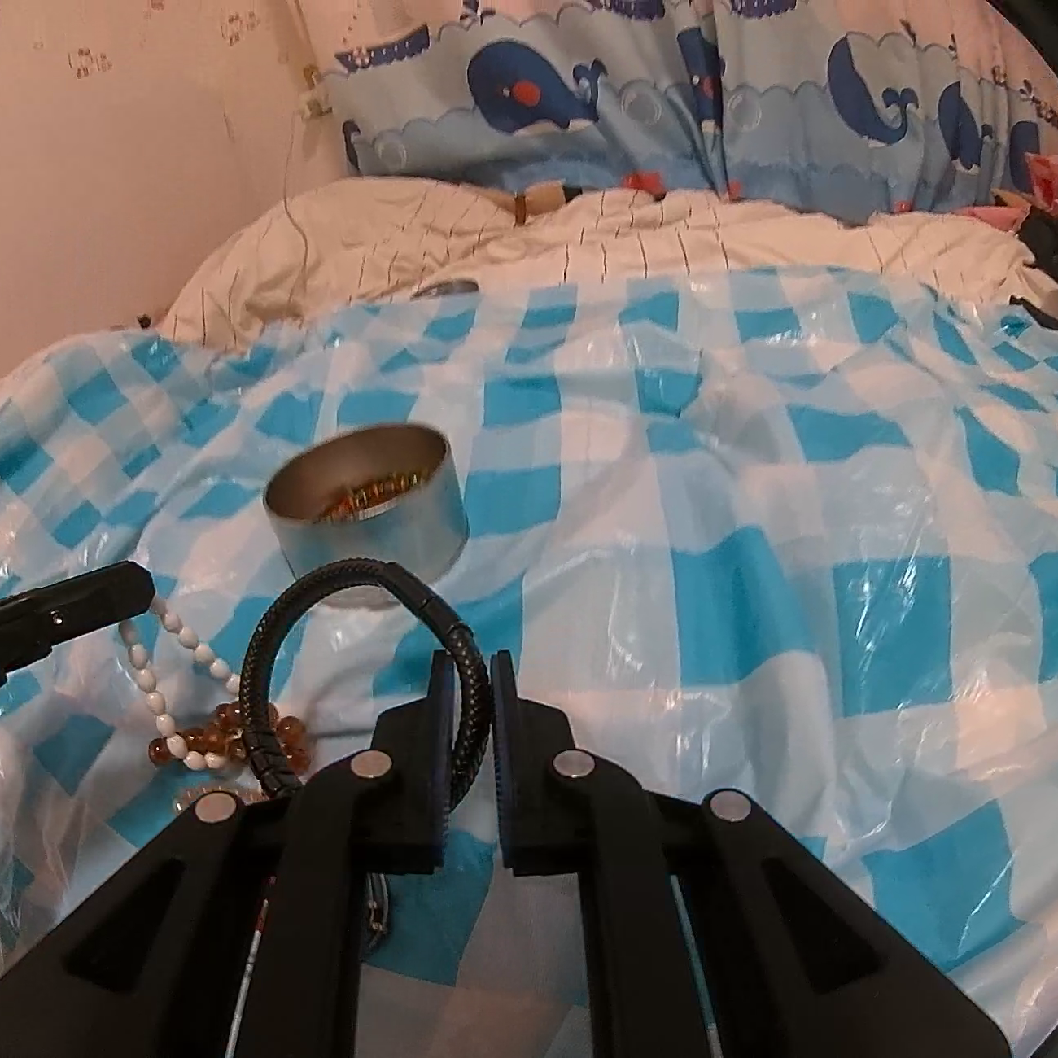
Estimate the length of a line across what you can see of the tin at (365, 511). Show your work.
Real span ≈ 9.0 cm
Endpoints: (274, 531), (459, 491)
Apparent span = √((459 - 274)² + (531 - 491)²) = 189 px
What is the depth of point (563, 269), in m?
0.592
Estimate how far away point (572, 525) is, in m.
0.210
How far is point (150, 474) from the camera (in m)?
0.367
